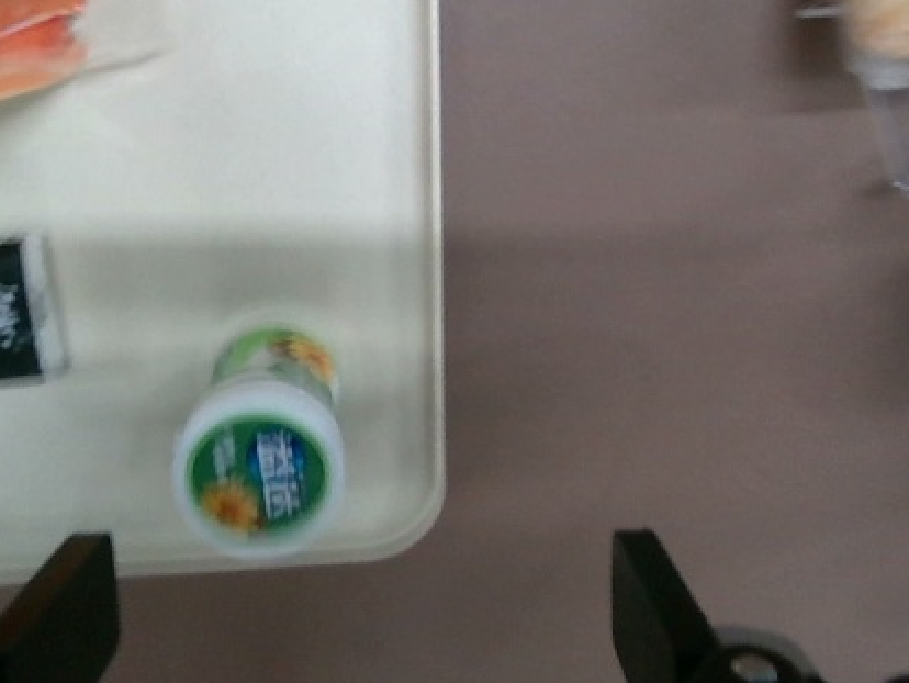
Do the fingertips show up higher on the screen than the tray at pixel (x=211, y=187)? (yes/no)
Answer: No.
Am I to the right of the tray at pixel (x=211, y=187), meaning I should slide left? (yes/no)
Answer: Yes
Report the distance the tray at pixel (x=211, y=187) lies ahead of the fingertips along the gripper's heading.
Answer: 18.0 centimeters in the pointing direction.
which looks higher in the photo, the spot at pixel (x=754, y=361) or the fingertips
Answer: The spot at pixel (x=754, y=361) is higher in the photo.
